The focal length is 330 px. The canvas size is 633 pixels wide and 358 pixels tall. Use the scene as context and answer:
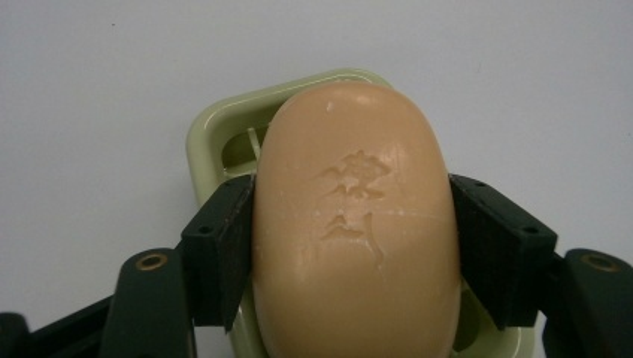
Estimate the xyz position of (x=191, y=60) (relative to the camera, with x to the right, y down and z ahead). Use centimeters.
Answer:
(-7.0, -6.7, 18.0)

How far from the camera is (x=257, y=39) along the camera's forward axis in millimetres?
189

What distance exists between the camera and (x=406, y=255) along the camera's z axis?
0.073m

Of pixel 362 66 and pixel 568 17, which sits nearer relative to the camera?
pixel 362 66

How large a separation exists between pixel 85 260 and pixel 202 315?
0.092 metres

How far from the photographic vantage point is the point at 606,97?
0.571 feet

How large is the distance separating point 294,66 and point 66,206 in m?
0.129

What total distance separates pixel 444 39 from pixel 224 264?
0.186 metres

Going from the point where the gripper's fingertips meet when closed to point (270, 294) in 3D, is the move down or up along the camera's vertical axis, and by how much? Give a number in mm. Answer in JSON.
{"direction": "down", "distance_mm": 19}

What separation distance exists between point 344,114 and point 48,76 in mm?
178

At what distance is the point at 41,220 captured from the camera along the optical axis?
0.449 feet

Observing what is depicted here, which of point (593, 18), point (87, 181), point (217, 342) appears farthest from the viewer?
point (593, 18)

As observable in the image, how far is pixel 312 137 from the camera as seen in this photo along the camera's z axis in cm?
8.4

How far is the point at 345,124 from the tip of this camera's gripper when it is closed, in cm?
3.6

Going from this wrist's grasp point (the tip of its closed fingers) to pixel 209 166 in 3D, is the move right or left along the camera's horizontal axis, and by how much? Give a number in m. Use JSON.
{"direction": "left", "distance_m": 0.048}

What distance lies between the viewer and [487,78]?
0.586ft

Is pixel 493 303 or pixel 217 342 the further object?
pixel 217 342

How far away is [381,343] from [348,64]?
0.489 ft

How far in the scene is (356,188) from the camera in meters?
0.078

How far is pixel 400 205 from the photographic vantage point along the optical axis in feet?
0.252

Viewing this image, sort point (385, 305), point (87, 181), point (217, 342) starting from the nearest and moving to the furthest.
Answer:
point (385, 305), point (217, 342), point (87, 181)

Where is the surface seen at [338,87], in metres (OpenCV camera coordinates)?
(0.006, -0.026, 0.092)

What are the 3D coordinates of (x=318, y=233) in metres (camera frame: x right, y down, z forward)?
(0.000, 0.012, 0.075)

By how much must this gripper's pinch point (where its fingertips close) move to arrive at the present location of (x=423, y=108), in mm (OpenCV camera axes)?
(46, -44, 55)

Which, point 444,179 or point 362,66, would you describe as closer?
point 444,179

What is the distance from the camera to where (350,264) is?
0.236 feet
